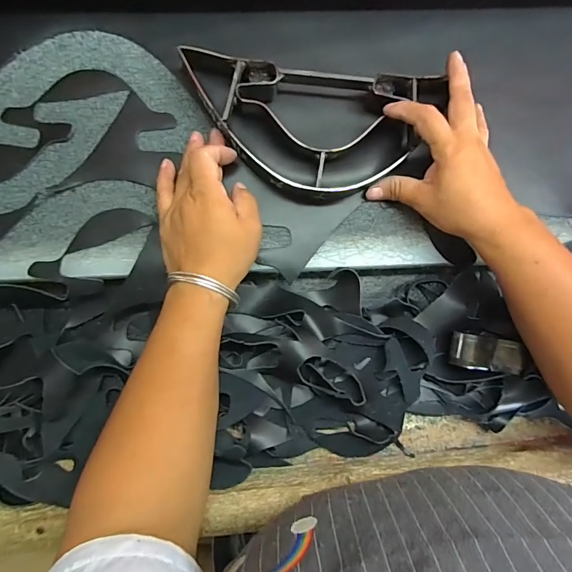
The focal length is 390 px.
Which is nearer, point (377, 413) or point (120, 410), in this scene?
point (120, 410)

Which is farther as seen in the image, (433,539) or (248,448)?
(248,448)

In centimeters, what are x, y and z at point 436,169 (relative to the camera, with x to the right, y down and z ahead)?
(13.1, -10.2, 34.4)

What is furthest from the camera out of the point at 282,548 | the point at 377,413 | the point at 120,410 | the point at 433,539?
the point at 377,413

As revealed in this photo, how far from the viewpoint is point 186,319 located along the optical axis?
12.36 inches

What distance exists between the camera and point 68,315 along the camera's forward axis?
39.3 centimetres

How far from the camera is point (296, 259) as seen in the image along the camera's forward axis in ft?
1.250

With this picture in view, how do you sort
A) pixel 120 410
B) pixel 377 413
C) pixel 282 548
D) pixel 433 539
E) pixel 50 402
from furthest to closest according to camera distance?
pixel 377 413 → pixel 50 402 → pixel 120 410 → pixel 282 548 → pixel 433 539

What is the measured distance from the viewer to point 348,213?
0.387 meters

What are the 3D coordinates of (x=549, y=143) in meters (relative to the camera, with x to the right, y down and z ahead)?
(0.273, -0.148, 0.408)

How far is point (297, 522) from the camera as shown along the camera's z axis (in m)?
0.245

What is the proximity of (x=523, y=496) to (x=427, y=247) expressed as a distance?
0.761 feet

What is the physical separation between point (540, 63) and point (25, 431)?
0.606 metres

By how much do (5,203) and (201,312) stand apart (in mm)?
224

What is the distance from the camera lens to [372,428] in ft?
1.255

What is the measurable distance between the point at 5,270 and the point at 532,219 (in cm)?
47.2

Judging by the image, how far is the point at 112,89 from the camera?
1.246 ft

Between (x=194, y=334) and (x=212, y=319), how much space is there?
0.063 feet

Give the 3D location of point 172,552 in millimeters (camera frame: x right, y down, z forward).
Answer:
(-78, 182, 269)

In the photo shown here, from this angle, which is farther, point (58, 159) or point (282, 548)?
point (58, 159)

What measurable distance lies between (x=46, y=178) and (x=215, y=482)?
12.58 inches

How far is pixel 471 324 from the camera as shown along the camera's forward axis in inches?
15.71

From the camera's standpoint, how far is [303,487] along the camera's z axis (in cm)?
35.7
